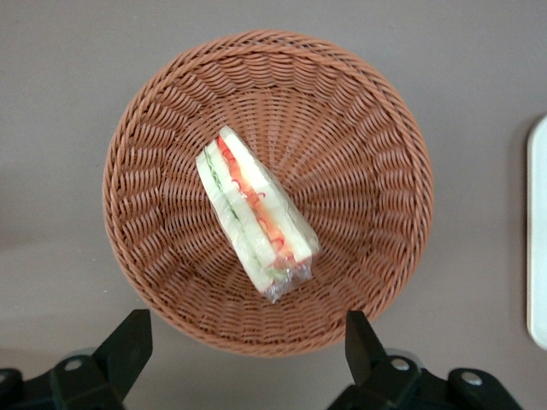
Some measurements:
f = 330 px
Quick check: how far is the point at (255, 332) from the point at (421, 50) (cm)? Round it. About 32 centimeters.
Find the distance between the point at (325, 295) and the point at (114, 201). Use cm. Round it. About 22 centimeters.
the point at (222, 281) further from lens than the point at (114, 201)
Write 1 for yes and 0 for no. 1
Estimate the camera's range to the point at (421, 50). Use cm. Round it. About 32 centimeters.
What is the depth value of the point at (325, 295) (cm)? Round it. About 35 centimeters.
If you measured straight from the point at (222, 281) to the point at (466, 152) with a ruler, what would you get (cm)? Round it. About 29 centimeters.
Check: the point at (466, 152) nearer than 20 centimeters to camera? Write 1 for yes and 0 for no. 0
